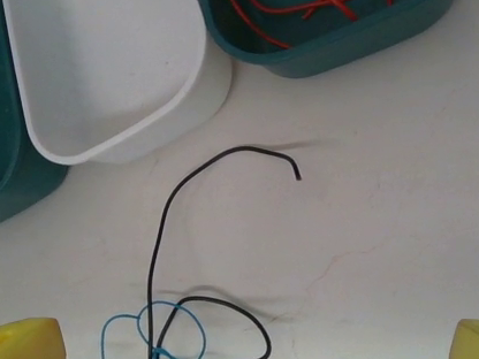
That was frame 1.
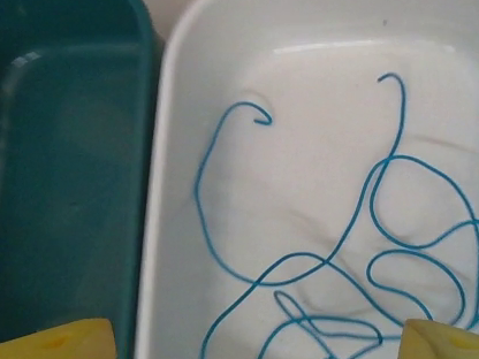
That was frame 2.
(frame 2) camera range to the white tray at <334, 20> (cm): 23.3
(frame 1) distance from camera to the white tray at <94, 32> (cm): 42.0
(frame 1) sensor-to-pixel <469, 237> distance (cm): 26.2
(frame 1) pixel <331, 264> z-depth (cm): 29.5
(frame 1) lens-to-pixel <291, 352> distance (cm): 29.8
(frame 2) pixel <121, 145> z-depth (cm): 28.5
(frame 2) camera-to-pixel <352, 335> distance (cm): 23.1
